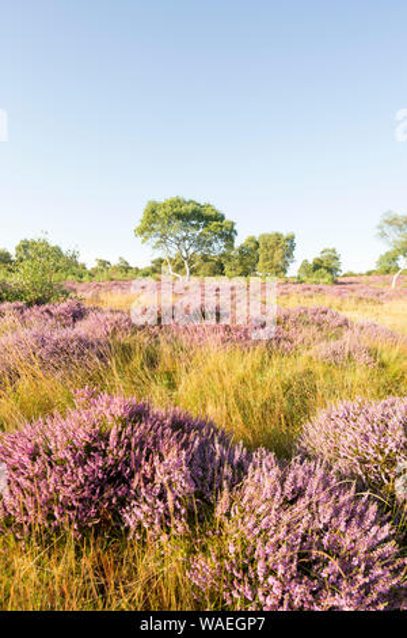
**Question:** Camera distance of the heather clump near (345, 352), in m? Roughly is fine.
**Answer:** 4.4 m.

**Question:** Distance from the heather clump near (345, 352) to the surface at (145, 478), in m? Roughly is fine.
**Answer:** 3.3 m.

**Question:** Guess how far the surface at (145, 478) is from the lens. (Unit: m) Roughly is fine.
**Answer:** 1.9 m.

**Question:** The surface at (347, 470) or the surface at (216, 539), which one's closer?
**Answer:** The surface at (216, 539).

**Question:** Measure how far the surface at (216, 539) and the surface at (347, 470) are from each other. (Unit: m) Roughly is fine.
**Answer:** 1.0 m.

